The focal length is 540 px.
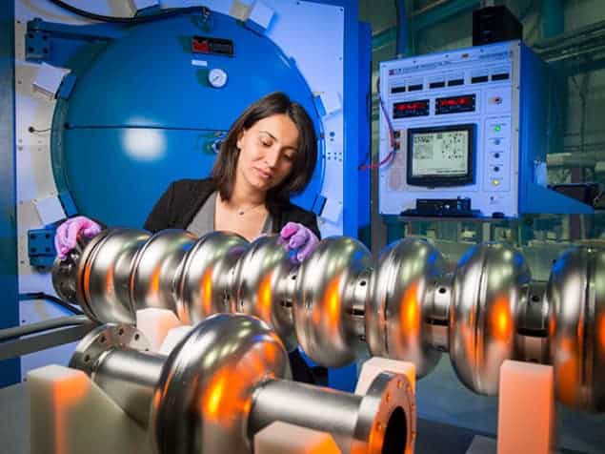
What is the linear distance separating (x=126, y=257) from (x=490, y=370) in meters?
0.52

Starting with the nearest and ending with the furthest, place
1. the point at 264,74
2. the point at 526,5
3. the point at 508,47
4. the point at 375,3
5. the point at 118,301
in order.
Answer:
1. the point at 118,301
2. the point at 264,74
3. the point at 508,47
4. the point at 526,5
5. the point at 375,3

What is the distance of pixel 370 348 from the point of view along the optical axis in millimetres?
620

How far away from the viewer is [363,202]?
2.43 metres

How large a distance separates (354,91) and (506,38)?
0.94m

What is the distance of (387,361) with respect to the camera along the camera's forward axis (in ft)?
1.89

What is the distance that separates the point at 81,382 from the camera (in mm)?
518

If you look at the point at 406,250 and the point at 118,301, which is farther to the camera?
the point at 118,301

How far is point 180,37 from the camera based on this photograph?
198 centimetres

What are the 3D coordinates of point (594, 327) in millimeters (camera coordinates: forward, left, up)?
(477, -260, -90)

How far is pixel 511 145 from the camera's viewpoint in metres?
2.55

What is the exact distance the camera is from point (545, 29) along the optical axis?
136 inches

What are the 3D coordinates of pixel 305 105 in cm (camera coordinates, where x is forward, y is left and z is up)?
(222, -1, 50)

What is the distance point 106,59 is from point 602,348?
1790 millimetres

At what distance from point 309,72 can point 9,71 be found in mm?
1107

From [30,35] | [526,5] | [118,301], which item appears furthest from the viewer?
[526,5]

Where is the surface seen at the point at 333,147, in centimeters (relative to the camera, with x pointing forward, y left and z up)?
(229, -13, 34)

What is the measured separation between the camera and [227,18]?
2.07m

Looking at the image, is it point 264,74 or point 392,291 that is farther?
point 264,74

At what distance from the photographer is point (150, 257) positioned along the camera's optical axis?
0.76 m

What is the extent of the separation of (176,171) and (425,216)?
137 cm

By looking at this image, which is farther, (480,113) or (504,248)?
(480,113)

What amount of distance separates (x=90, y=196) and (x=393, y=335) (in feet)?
4.97
